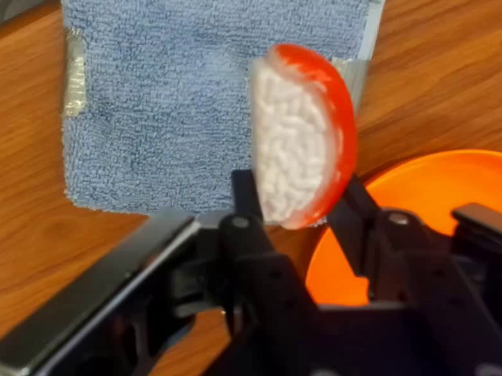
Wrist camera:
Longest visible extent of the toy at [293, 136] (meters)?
Estimated 0.056m.
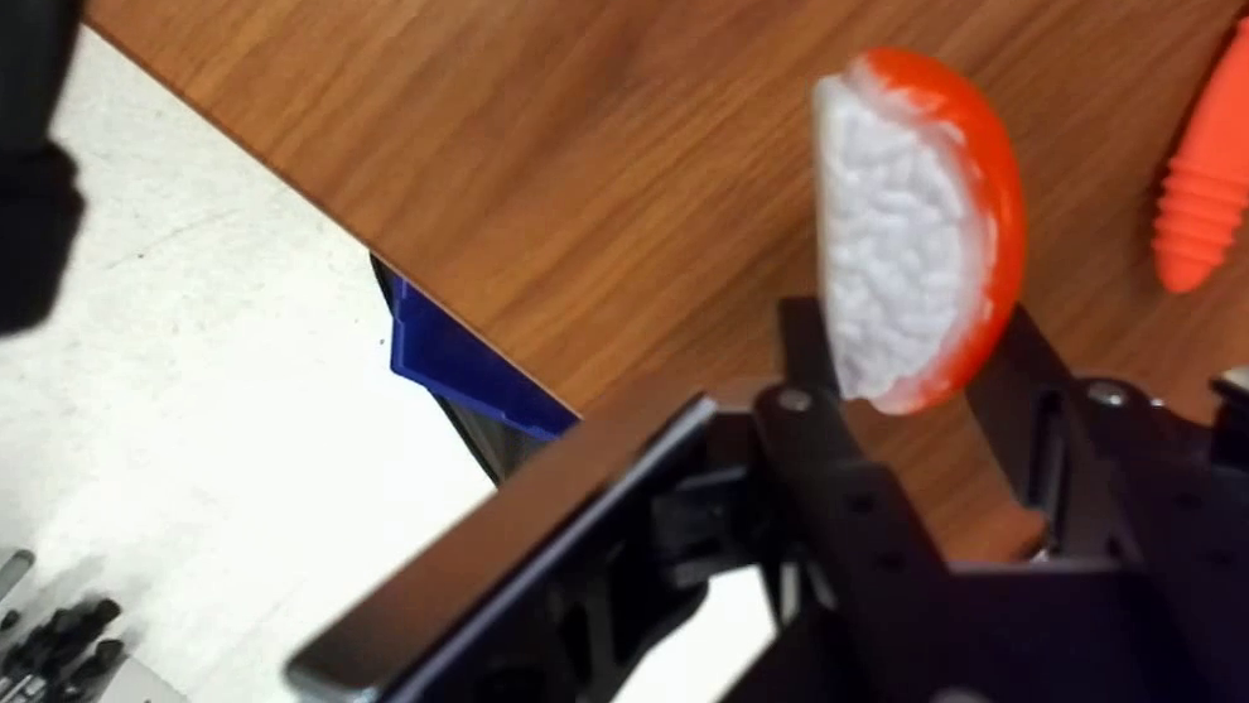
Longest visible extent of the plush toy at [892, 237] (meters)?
Estimated 0.056m.
